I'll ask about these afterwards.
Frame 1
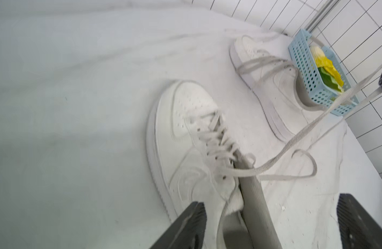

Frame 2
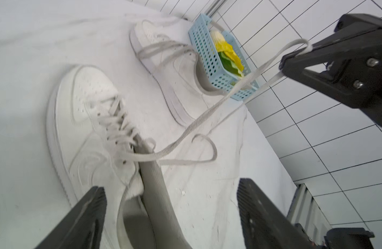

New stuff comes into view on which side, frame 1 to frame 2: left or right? right
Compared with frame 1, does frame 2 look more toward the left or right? right
